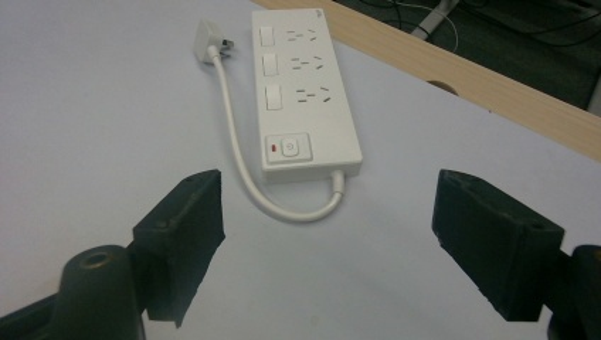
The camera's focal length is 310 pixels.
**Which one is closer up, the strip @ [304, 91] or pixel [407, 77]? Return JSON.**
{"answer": "strip @ [304, 91]"}

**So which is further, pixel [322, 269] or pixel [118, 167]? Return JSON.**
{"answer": "pixel [118, 167]"}

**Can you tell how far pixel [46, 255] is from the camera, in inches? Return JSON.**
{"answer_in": 9.2}

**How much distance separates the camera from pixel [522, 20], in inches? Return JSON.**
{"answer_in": 57.8}

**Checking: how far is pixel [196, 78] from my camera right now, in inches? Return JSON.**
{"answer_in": 13.0}

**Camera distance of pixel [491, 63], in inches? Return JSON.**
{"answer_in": 51.5}

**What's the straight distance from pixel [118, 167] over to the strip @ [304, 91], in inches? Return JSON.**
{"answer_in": 7.2}

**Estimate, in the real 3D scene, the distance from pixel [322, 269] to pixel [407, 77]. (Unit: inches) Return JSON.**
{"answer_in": 9.1}

